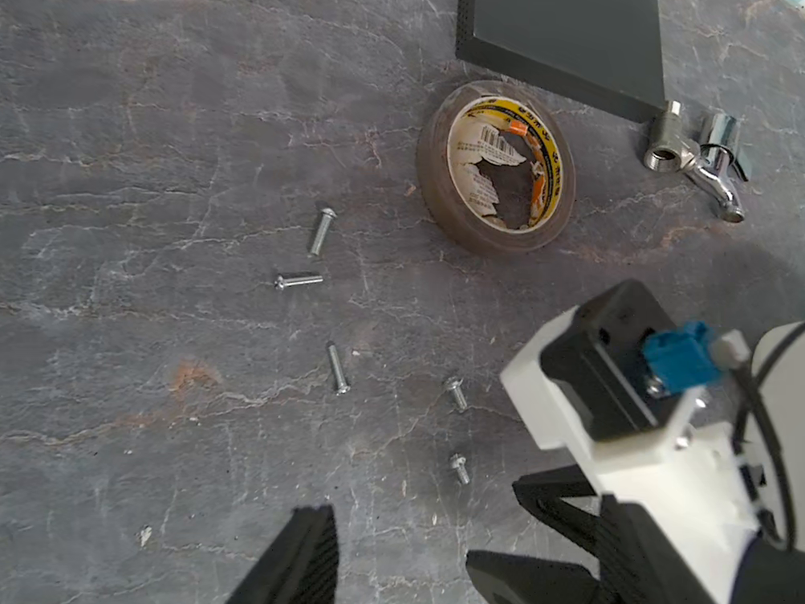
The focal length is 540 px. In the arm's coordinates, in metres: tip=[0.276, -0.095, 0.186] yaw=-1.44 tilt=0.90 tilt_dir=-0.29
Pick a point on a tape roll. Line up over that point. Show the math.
Tape roll: pixel (492, 127)
Spot straight below the gripper: (283, 476)
Error right in the picture ≈ 0.104 m
Error up in the picture ≈ 0.185 m
Picture right, in the arm's axes = (cos(yaw), sin(yaw)) = (cos(-1.44), sin(-1.44)) = (0.130, -0.991)
Picture up, in the arm's axes = (-sin(yaw), cos(yaw)) = (0.991, 0.130)
Move = error right × picture right + error up × picture up = 0.104 × (0.130, -0.991) + 0.185 × (0.991, 0.130) = (0.197, -0.079) m
Target = tip + move = (0.276, -0.095) + (0.197, -0.079) = (0.473, -0.174) m
Distance to move = √(0.197² + (-0.079)²) = 0.212 m
Already lined up (within 0.02 m)? 0.212 ≥ 0.02, so no
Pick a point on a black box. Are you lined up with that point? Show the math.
Black box: pixel (557, 20)
Spot straight below the gripper: (283, 476)
Error right in the picture ≈ 0.143 m
Error up in the picture ≈ 0.260 m
Picture right, in the arm's axes = (cos(yaw), sin(yaw)) = (cos(-1.44), sin(-1.44)) = (0.130, -0.991)
Picture up, in the arm's axes = (-sin(yaw), cos(yaw)) = (0.991, 0.130)
Move = error right × picture right + error up × picture up = 0.143 × (0.130, -0.991) + 0.260 × (0.991, 0.130) = (0.276, -0.108) m
Target = tip + move = (0.276, -0.095) + (0.276, -0.108) = (0.552, -0.203) m
Distance to move = √(0.276² + (-0.108)²) = 0.296 m
Lined up (within 0.02 m)? 0.296 ≥ 0.02, so no
